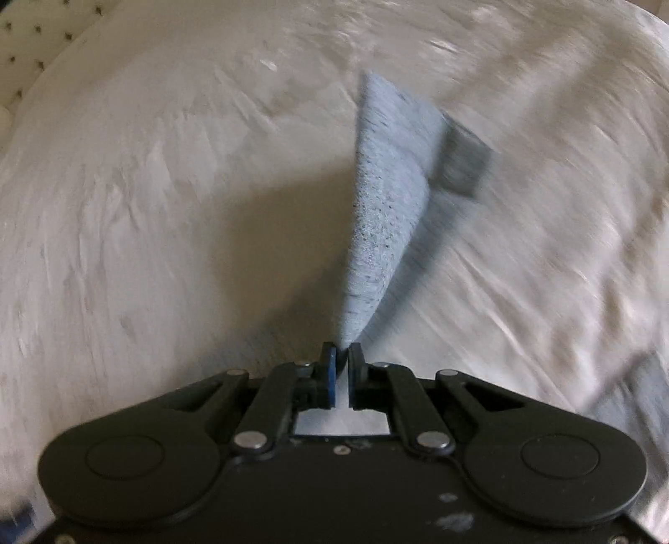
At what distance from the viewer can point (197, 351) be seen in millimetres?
229

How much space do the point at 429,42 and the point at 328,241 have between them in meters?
0.287

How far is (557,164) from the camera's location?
215 mm

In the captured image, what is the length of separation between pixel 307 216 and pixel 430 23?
12.86 inches

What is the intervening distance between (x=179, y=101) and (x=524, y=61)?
441 millimetres

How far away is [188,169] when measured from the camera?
11.31 inches

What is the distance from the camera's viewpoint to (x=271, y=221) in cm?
25.0

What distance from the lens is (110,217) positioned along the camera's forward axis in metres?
0.293

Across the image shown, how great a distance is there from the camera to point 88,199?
1.040ft

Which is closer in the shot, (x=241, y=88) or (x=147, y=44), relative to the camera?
(x=241, y=88)

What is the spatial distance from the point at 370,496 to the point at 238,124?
1.125 feet

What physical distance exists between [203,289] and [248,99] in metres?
0.224

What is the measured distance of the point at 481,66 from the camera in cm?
26.1

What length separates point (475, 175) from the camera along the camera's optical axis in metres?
0.231

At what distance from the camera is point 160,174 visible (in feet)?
0.966

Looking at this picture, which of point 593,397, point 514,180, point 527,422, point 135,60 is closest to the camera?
point 527,422

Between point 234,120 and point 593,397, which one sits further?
point 234,120

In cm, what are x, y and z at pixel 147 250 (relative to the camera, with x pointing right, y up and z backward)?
(-19.6, 2.8, -26.6)

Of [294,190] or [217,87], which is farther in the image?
[217,87]

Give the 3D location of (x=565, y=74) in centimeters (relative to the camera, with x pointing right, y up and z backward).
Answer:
(24.1, 22.2, -21.9)

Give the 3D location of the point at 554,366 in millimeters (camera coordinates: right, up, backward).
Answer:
(156, -65, -186)

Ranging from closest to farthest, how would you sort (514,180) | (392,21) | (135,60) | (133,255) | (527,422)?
(527,422), (514,180), (133,255), (392,21), (135,60)

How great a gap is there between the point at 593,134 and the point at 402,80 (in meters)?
0.204
